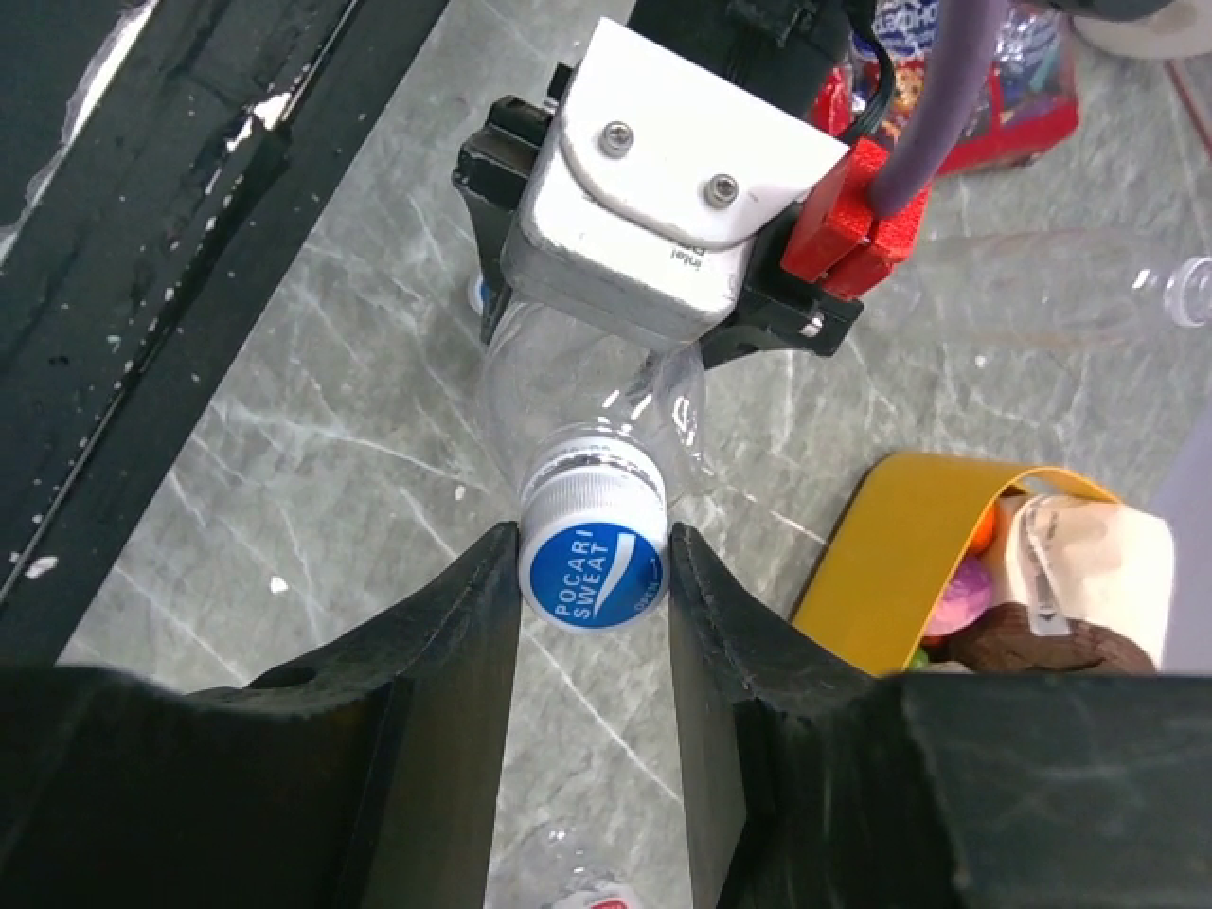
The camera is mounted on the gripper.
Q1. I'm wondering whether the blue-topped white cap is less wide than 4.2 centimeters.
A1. yes

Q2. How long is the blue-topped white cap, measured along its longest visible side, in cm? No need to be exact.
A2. approx. 4 centimeters

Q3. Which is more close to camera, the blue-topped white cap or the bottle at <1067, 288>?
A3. the blue-topped white cap

